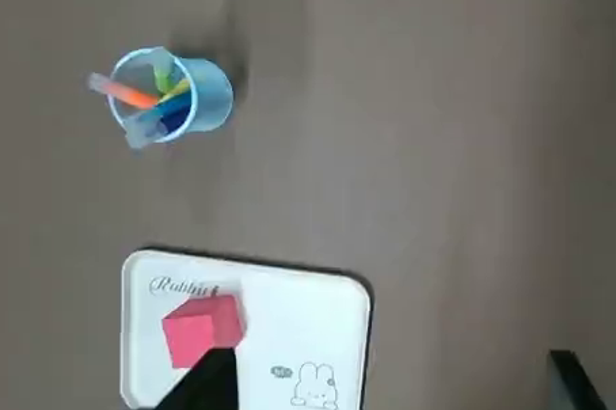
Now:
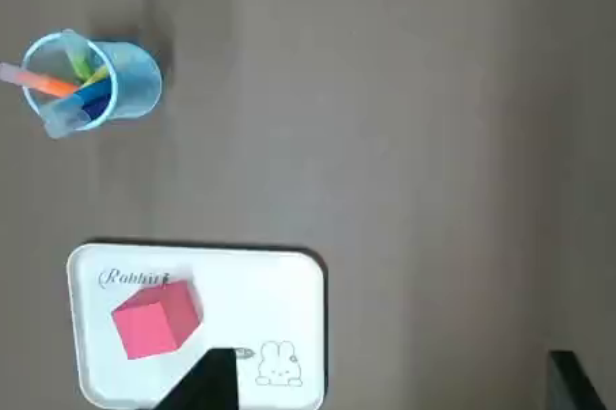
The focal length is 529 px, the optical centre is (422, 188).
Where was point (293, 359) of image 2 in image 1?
[331, 382]
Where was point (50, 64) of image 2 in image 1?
[136, 77]
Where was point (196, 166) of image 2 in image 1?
[256, 183]
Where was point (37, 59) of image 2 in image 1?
[124, 71]
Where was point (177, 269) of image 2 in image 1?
[226, 282]
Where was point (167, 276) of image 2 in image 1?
[216, 288]
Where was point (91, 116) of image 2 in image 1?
[169, 128]
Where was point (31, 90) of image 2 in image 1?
[116, 100]
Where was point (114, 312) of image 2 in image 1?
[164, 320]
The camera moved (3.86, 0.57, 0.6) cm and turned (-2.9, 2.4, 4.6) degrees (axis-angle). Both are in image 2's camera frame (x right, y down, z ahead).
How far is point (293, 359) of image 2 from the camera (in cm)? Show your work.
Same point in image 1: (331, 382)
Lens distortion: small
With the camera's turn undone = (331, 382) rotated by (2.9, -2.4, -4.6) degrees = (325, 361)
Parallax in x = 325 − 293 = 32 px
Pixels from centre = 325 − 422 = -97 px
Depth = (focal length × move right − pixels from centre × move ahead) / parallax = (529 × 3.86 − (-97) × 0.6) / 32 = (2041.94 − (-58.2)) / 32 = 2100.14 / 32 = 65.6 cm
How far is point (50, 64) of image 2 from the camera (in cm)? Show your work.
Same point in image 1: (136, 77)
Lens distortion: small
With the camera's turn undone = (136, 77) rotated by (2.9, -2.4, -4.6) degrees = (94, 71)
Parallax in x = 94 − 50 = 44 px
Pixels from centre = 94 − 422 = -328 px
Depth = (focal length × move right − pixels from centre × move ahead) / parallax = (529 × 3.86 − (-328) × 0.6) / 44 = (2041.94 − (-196.8)) / 44 = 2238.74 / 44 = 50.9 cm
